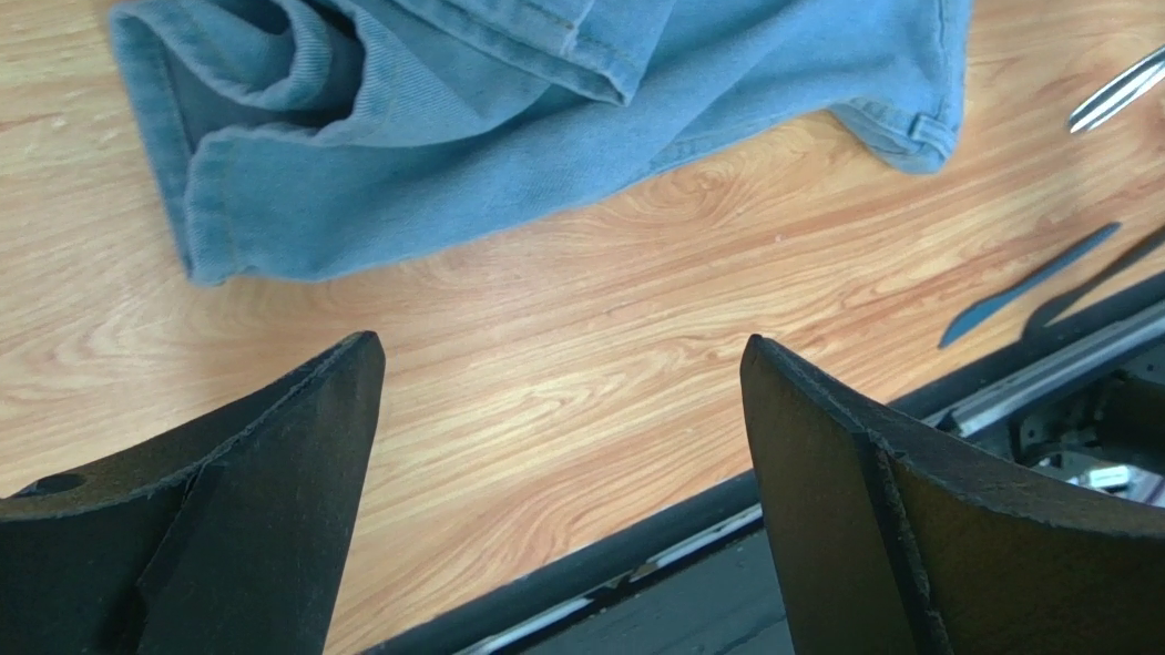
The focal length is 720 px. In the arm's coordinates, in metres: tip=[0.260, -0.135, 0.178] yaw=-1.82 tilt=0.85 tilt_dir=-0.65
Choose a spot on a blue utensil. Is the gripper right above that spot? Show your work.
Blue utensil: at (995, 302)
Going straight down, the gripper lands at: (397, 263)
Offset right in the picture ≈ 0.393 m
Offset up in the picture ≈ -0.040 m
Picture right, in the arm's axes = (cos(yaw), sin(yaw)) = (cos(-1.82), sin(-1.82)) = (-0.247, -0.969)
Picture up, in the arm's axes = (-sin(yaw), cos(yaw)) = (0.969, -0.247)
Move = offset right × picture right + offset up × picture up = 0.393 × (-0.247, -0.969) + (-0.040) × (0.969, -0.247) = (-0.136, -0.371) m
Goal = tip + move = (0.260, -0.135) + (-0.136, -0.371) = (0.124, -0.506) m
Distance to move = √((-0.136)² + (-0.371)²) = 0.395 m
Lined up (within 0.02 m)? 0.395 ≥ 0.02, so no
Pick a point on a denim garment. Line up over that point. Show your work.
Denim garment: at (469, 49)
Going straight down, the gripper lands at: (397, 263)
Offset right in the picture ≈ 0.024 m
Offset up in the picture ≈ 0.087 m
Picture right, in the arm's axes = (cos(yaw), sin(yaw)) = (cos(-1.82), sin(-1.82)) = (-0.247, -0.969)
Picture up, in the arm's axes = (-sin(yaw), cos(yaw)) = (0.969, -0.247)
Move = offset right × picture right + offset up × picture up = 0.024 × (-0.247, -0.969) + 0.087 × (0.969, -0.247) = (0.078, -0.045) m
Goal = tip + move = (0.260, -0.135) + (0.078, -0.045) = (0.338, -0.180) m
Distance to move = √(0.078² + (-0.045)²) = 0.090 m
Lined up before the move (within 0.02 m)? 0.090 ≥ 0.02, so no
